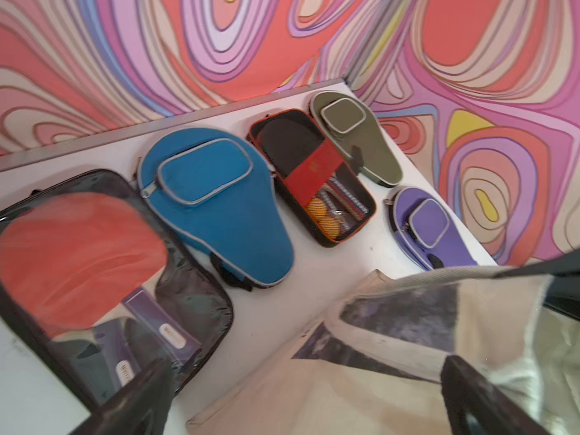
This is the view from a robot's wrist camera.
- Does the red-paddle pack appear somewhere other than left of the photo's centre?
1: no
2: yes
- 1: no
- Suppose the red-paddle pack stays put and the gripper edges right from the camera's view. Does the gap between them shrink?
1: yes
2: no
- 2: no
